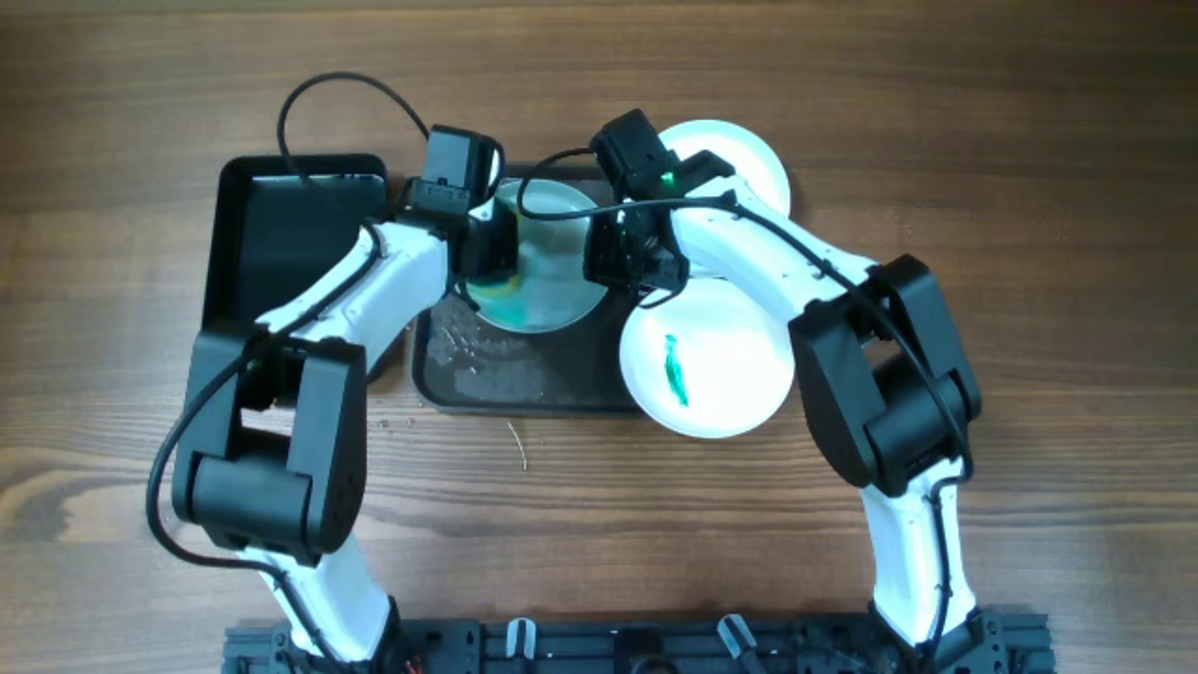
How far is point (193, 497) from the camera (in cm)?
48.0
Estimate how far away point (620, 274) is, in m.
0.846
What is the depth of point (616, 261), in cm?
84.8
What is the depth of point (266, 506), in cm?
47.6
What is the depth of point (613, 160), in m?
0.767
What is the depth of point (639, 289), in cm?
87.0
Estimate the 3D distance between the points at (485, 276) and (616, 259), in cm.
13.1
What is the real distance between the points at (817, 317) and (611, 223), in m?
0.373
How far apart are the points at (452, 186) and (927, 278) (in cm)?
38.9
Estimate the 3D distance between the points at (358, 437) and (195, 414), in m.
0.089
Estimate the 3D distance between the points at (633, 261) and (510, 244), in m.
0.124
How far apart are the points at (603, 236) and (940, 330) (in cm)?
39.6
